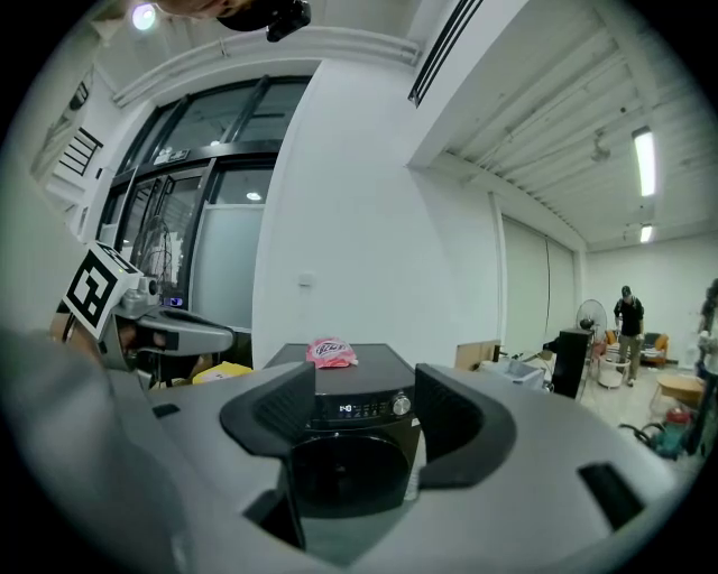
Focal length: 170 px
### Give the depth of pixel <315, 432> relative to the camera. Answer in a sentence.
Relative to the camera, pixel <315, 432> sits at a depth of 42.1 centimeters.

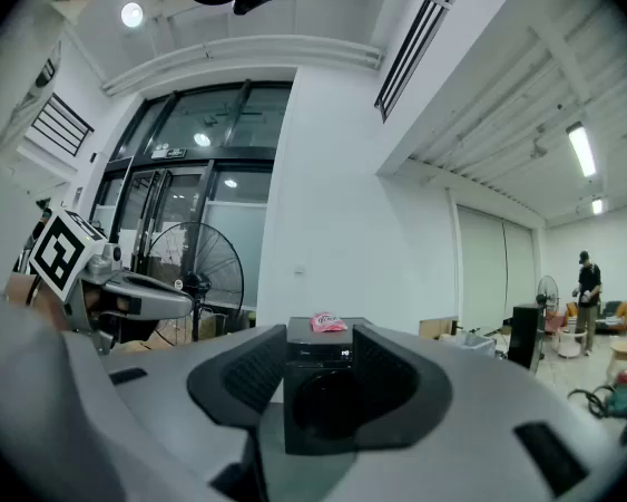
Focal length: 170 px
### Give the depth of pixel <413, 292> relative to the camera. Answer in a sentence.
Relative to the camera, pixel <413, 292> sits at a depth of 166.1 centimeters.

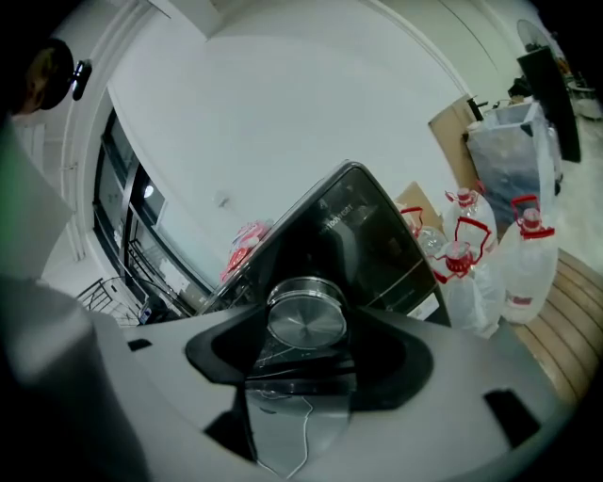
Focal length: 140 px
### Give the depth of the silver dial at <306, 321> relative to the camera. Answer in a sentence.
Relative to the camera, the silver dial at <306, 321> sits at a depth of 9.4 centimeters.

